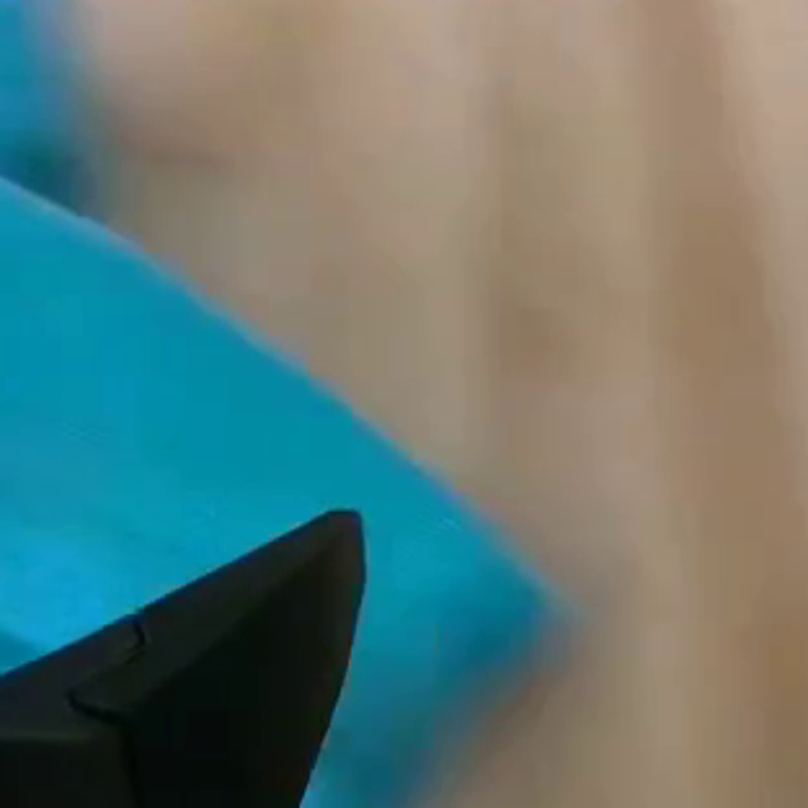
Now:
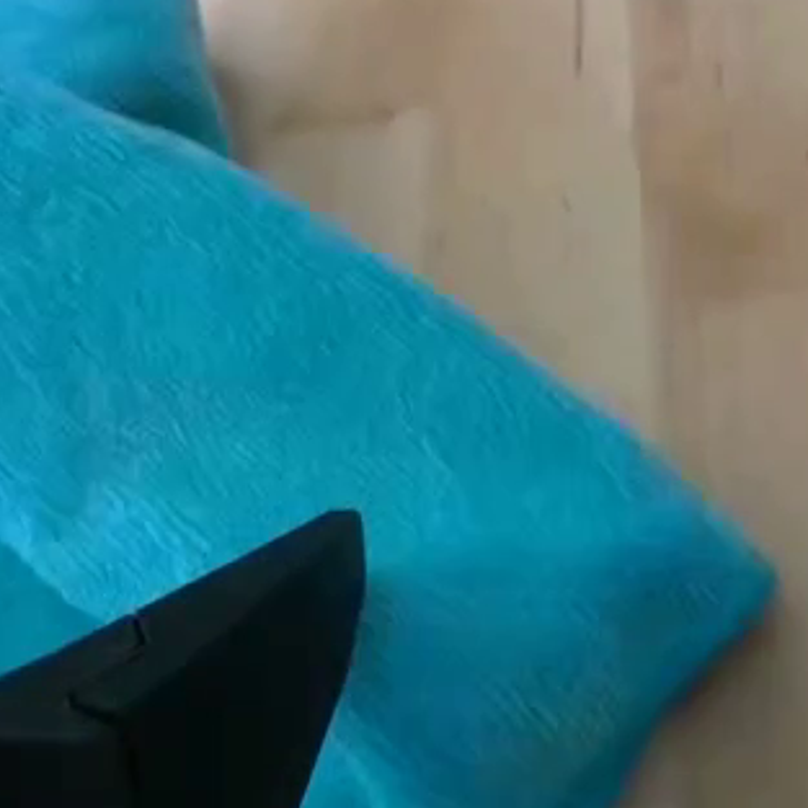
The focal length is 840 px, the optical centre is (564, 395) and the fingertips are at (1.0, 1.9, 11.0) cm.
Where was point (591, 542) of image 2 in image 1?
[439, 582]
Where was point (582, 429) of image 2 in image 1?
[426, 486]
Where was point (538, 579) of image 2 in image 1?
[399, 621]
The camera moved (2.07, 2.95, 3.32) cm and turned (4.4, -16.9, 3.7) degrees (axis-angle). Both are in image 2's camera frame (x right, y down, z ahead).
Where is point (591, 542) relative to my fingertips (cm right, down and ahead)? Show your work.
Same point in image 1: (439, 582)
Lens distortion: small
Without the rotation = (439, 582) rotated by (-4.4, 16.9, -3.7) degrees = (703, 652)
Shift in x = 703 - 591 = 112 px
Pixels from centre = 703 - 564 = 139 px
Depth = (focal length × move right - pixels from centre × move ahead) / shift = (840 × 2.07 - 139 × 3.32) / 112 = (1738.8 - 461.48) / 112 = 1277.32 / 112 = 11.4 cm
Right of the camera = (x - centre x) × depth / focal length = (591 - 564) × 11.4 / 840 = 0.4 cm
Down from the camera = (y - centre y) × depth / focal length = (542 - 395) × 11.4 / 840 = 2.0 cm
Offset = (right, down, depth) - fingertips = (0.4, 2.0, 11.4) - (1.0, 1.9, 11.0) = (-0.6, 0.1, 0.4) cm
Between the fingers? yes
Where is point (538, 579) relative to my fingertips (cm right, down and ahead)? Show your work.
Same point in image 1: (399, 621)
Lens distortion: small
Without the rotation = (399, 621) rotated by (-4.4, 16.9, -3.7) degrees = (665, 691)
Shift in x = 665 - 538 = 127 px
Pixels from centre = 665 - 564 = 101 px
Depth = (focal length × move right - pixels from centre × move ahead) / shift = (840 × 2.07 - 101 × 3.32) / 127 = (1738.8 - 335.32) / 127 = 1403.48 / 127 = 11.1 cm
Right of the camera = (x - centre x) × depth / focal length = (538 - 564) × 11.1 / 840 = -0.3 cm
Down from the camera = (y - centre y) × depth / focal length = (579 - 395) × 11.1 / 840 = 2.4 cm
Offset = (right, down, depth) - fingertips = (-0.3, 2.4, 11.1) - (1.0, 1.9, 11.0) = (-1.3, 0.5, 0.1) cm
Between the fingers? yes
